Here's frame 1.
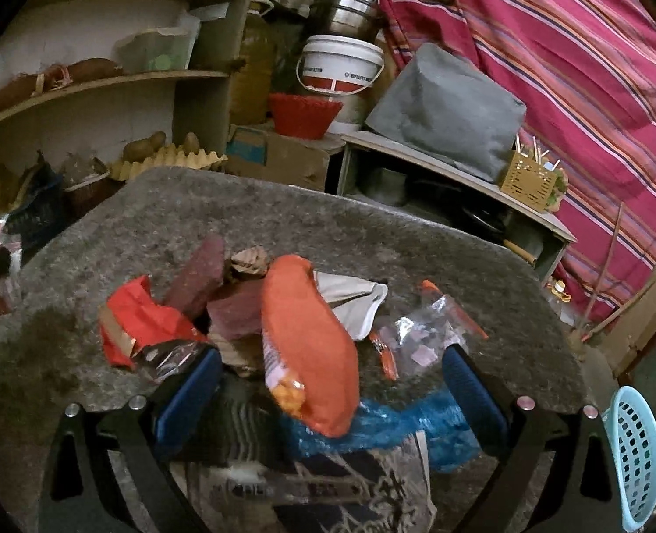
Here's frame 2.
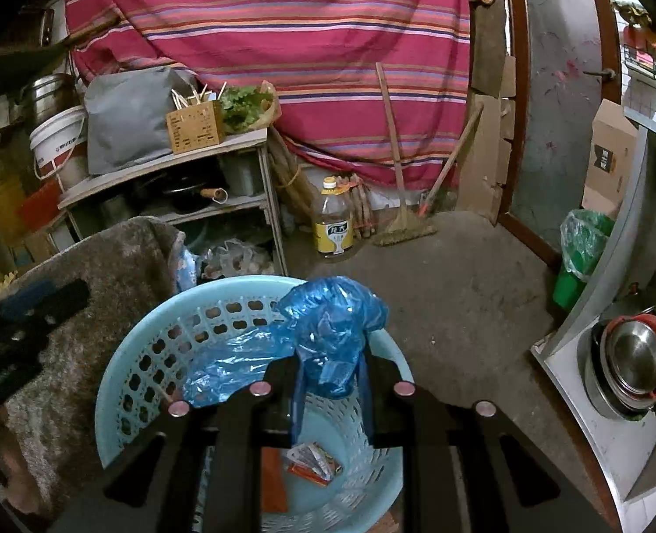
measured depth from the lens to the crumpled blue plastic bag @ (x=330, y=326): 10.4 centimeters.
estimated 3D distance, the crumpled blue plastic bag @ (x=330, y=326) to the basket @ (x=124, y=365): 20.8 centimeters.
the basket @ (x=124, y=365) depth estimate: 17.8 centimeters.
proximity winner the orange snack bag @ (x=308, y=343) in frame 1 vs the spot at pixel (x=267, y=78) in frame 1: The orange snack bag @ (x=308, y=343) in frame 1.
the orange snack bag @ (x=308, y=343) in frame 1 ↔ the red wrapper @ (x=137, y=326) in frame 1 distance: 9.3 centimeters.
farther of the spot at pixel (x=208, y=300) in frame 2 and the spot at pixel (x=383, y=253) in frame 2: The spot at pixel (x=383, y=253) in frame 2.
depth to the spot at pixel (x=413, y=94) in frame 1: 71.1 centimeters.
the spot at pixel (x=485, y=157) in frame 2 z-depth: 119.4 centimeters.
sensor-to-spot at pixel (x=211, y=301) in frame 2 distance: 25.2 centimeters.
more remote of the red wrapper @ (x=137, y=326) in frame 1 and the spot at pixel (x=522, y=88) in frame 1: The spot at pixel (x=522, y=88) in frame 1.
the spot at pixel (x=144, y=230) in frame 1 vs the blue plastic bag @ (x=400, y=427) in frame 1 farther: The spot at pixel (x=144, y=230) in frame 1.
